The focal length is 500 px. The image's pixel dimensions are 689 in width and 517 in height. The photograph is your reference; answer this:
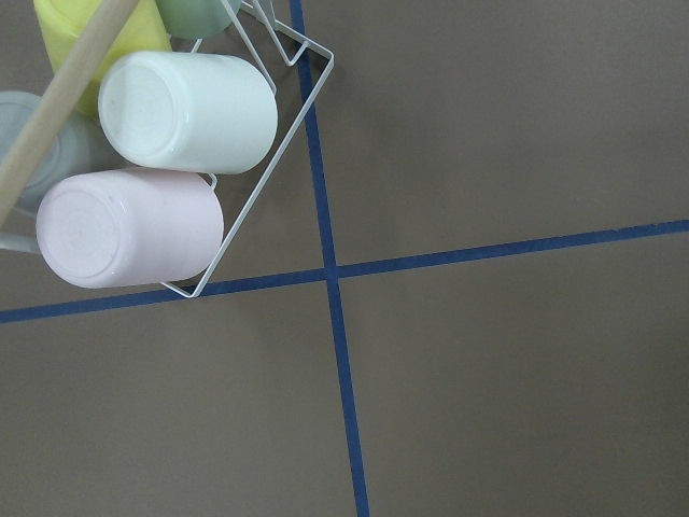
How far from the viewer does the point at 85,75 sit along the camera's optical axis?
244 millimetres

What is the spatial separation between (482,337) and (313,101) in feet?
0.783

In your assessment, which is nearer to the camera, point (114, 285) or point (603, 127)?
point (114, 285)

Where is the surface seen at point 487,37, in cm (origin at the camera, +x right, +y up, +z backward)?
(11.8, 18.6, -41.6)

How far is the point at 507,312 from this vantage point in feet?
1.338

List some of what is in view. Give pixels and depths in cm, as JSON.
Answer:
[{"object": "mug rack", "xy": [250, 197], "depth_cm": 40.8}]

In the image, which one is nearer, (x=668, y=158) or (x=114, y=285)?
(x=114, y=285)

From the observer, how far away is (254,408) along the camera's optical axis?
408 mm

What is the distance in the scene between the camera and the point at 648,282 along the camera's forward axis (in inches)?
16.02

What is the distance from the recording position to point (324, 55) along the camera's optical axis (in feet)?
1.358

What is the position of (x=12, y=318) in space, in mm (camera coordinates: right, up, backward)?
(-276, -47, -414)

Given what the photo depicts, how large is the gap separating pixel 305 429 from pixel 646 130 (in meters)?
0.372

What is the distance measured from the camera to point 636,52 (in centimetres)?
41.4

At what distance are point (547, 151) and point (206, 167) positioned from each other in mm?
278

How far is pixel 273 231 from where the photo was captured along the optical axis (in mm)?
413

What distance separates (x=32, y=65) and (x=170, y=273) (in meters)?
0.274

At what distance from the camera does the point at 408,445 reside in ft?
1.329
